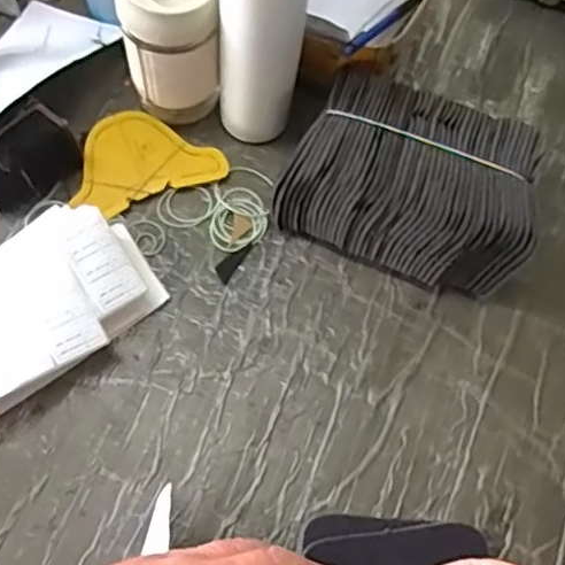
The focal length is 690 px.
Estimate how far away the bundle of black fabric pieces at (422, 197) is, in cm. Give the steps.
Edge pixels: (287, 166), (533, 245)
True span ≈ 21.4 cm
Span in pixels = √((533 − 287)² + (245 − 166)²) = 258 px
Depth = focal length × true span / span in pixels = 690 × 21.4 / 258 = 57.2 cm
